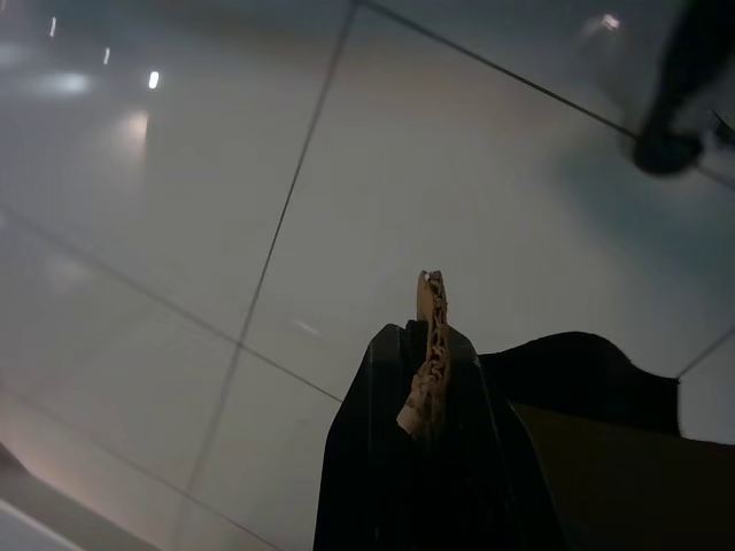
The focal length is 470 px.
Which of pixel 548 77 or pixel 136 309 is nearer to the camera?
pixel 548 77

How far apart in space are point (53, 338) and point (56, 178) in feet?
1.078

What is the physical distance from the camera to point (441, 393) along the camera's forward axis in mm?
76

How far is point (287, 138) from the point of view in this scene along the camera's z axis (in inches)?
24.28

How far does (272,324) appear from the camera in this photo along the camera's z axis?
30.63 inches

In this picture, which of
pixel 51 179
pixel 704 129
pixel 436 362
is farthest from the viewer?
pixel 51 179

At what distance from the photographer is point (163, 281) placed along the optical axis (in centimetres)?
81.6

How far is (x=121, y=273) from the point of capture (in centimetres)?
83.7

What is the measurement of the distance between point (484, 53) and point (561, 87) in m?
0.091

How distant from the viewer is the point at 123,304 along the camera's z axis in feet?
2.810

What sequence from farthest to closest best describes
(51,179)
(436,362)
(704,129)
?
(51,179) > (704,129) > (436,362)

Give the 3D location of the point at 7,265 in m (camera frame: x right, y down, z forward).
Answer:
(-0.699, -0.010, 0.891)

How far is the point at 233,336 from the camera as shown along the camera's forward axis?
32.10 inches

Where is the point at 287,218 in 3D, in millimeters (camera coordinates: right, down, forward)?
(-121, -76, 674)

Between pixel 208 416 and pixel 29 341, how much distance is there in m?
0.412

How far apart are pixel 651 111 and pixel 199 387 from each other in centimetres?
83.4

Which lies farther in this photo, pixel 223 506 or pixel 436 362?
pixel 223 506

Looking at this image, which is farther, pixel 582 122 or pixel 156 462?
pixel 156 462

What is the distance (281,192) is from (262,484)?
0.640 meters

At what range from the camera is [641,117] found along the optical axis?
1.615 feet

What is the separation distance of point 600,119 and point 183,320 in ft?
2.349

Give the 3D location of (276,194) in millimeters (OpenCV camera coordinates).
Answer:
(-135, -108, 661)

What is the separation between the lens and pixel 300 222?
2.195ft
